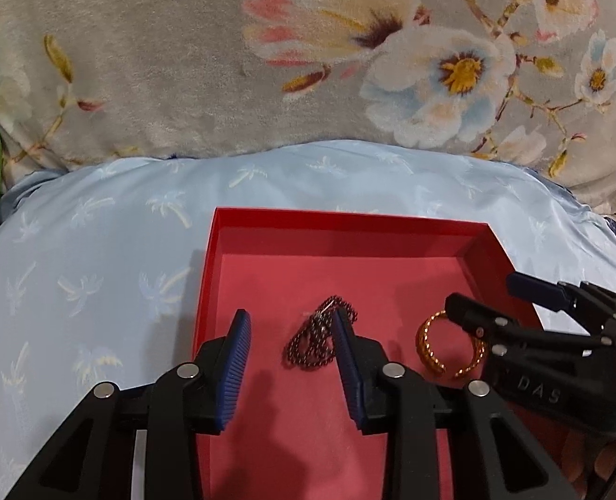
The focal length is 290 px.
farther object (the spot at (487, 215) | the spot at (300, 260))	the spot at (487, 215)
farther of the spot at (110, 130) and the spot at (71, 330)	the spot at (110, 130)
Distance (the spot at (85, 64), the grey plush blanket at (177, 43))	0.109 m
